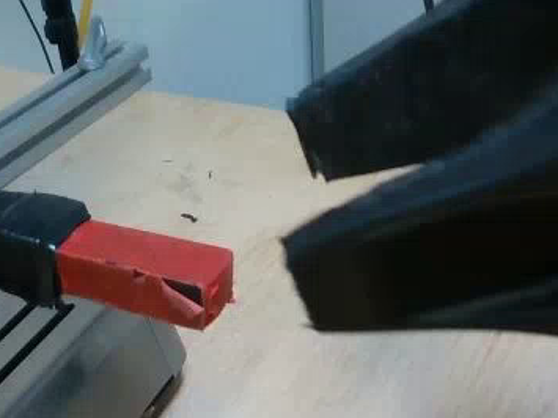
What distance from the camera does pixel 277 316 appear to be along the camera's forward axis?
492mm

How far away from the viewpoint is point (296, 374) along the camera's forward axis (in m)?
0.45

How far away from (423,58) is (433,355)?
0.822 ft

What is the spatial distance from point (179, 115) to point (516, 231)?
0.56 m

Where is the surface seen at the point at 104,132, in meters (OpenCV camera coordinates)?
(-0.124, -0.054, 0.693)

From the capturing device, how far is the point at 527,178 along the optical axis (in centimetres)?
16.3

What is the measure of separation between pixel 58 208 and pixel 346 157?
8.7 cm

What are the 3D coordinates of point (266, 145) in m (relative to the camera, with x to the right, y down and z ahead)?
(-0.009, -0.044, 0.665)

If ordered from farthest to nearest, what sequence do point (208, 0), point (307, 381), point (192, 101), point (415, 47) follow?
point (208, 0) → point (192, 101) → point (307, 381) → point (415, 47)

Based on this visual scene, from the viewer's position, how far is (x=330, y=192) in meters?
0.60

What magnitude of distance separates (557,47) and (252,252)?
34.0cm

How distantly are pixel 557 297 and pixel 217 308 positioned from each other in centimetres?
10.7

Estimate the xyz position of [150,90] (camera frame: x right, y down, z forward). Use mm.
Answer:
(-100, -91, 756)

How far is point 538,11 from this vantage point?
0.22 m

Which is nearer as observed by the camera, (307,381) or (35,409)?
(35,409)

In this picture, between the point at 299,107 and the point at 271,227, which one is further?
the point at 271,227

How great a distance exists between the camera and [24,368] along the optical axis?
37.2cm

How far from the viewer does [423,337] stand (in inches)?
18.55

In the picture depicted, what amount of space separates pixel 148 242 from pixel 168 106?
1.547 ft

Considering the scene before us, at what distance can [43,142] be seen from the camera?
661 mm

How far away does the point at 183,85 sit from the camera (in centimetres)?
158.1

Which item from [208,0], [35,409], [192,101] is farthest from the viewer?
[208,0]
